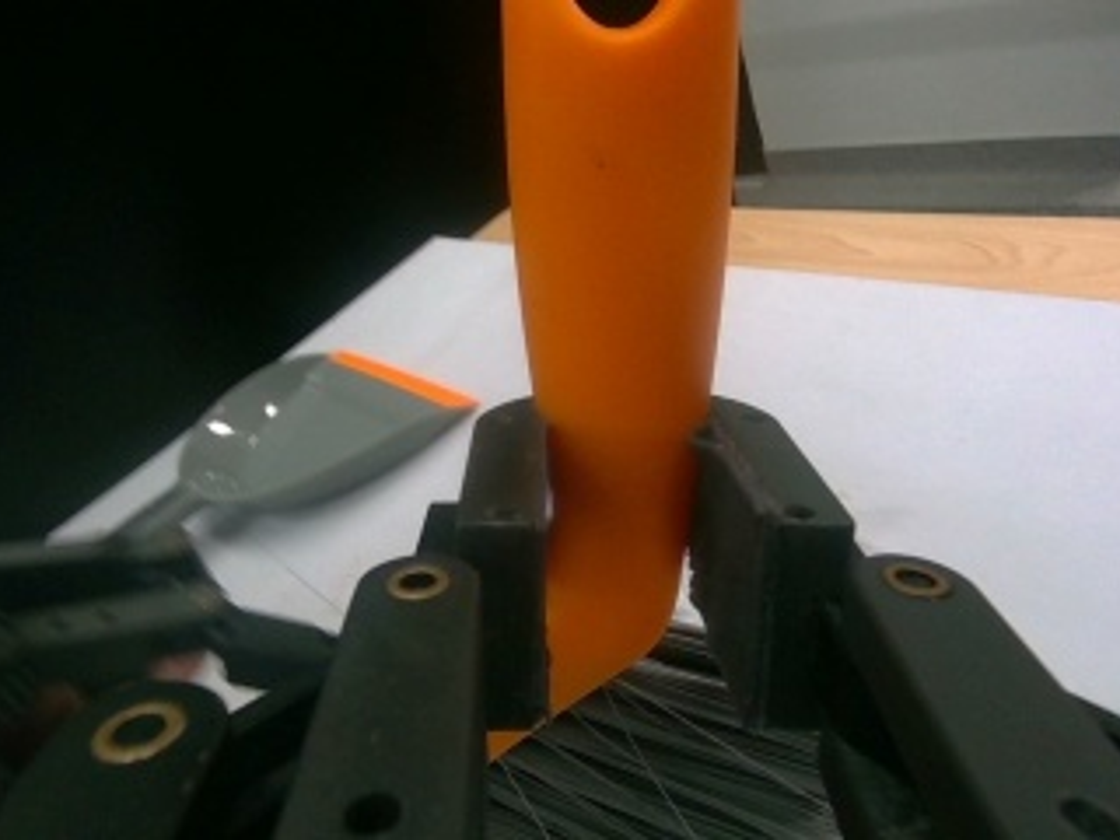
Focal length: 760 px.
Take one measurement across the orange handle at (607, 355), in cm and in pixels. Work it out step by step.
Real size ≈ 2.2 cm
Edges: (530, 355), (712, 355)
Size in pixels = 712 - 530 = 182 px
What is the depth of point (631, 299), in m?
0.086
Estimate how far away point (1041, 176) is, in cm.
155.9
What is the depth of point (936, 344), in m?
0.350
